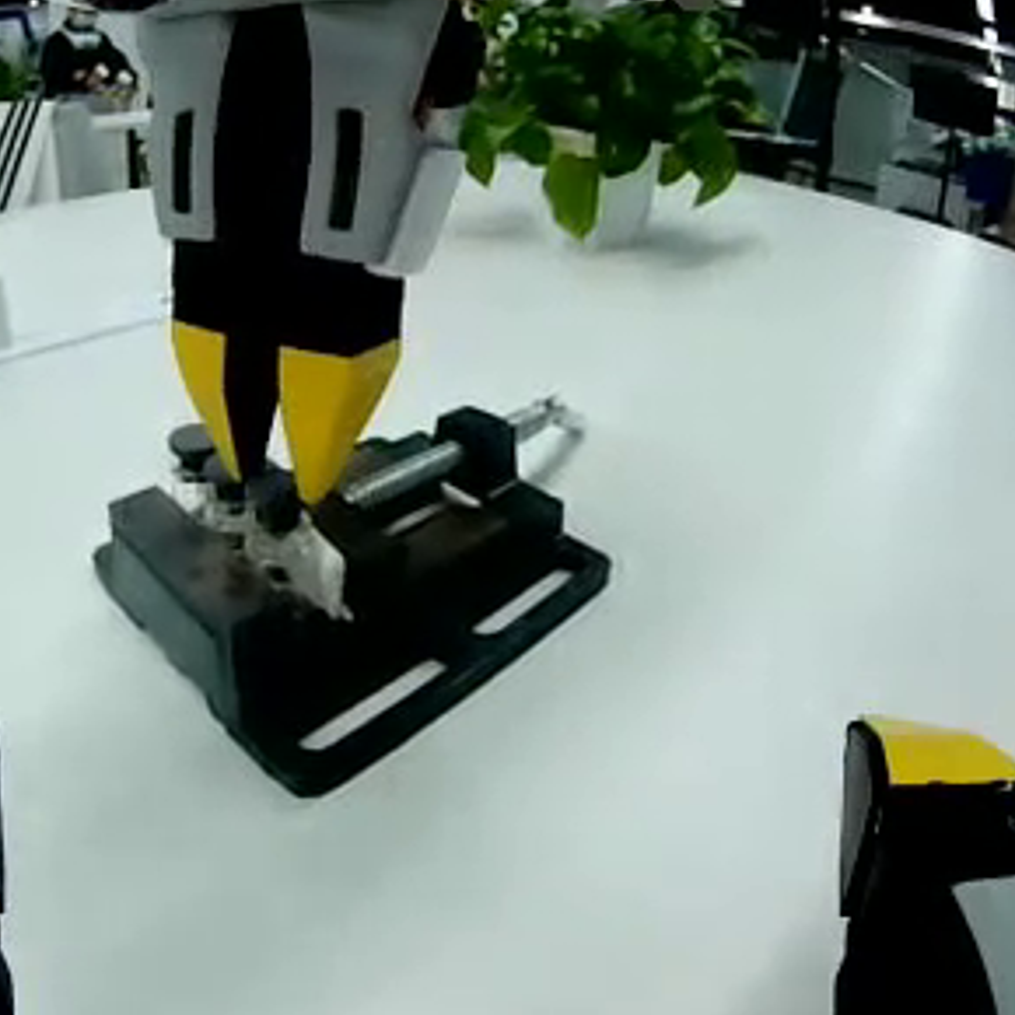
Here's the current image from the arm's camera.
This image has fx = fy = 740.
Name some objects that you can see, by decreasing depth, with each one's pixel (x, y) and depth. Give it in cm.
1. computer monitor: [950, 99]; 367.1 cm
2. computer monitor: [813, 99]; 164.9 cm

